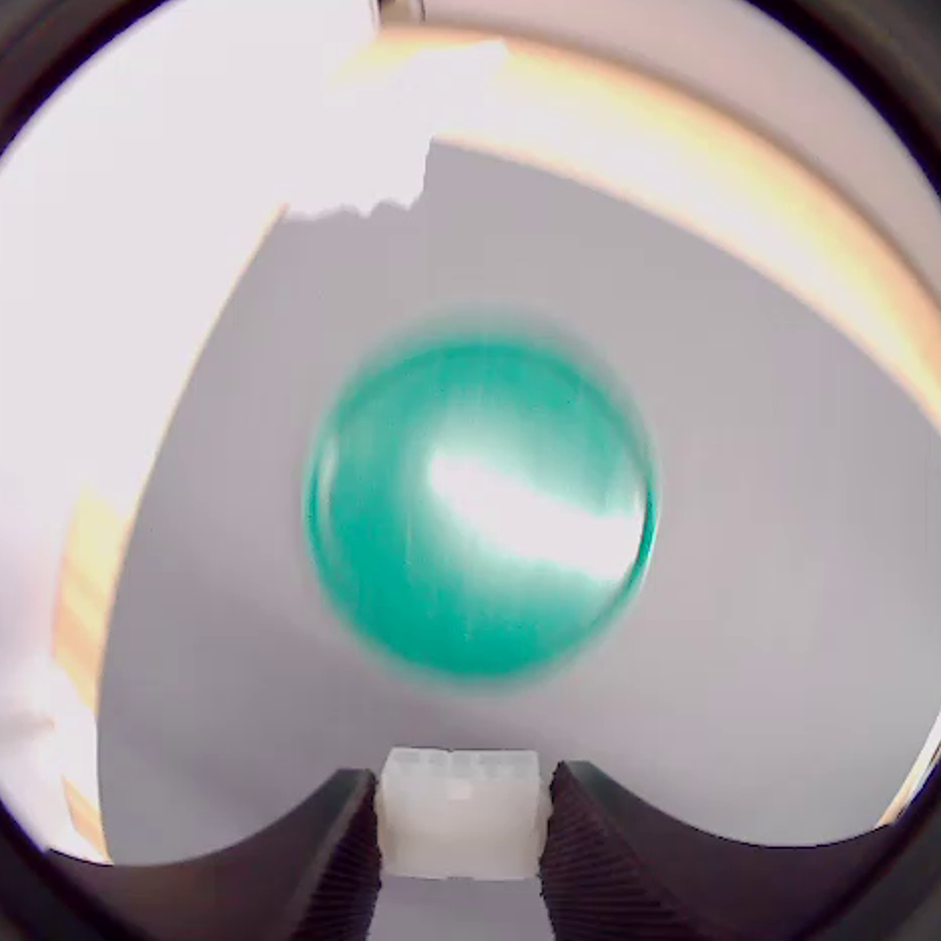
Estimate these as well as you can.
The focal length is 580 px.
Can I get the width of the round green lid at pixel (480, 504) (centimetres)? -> 8.7 centimetres.
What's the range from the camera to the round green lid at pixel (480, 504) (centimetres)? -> 13.7 centimetres.
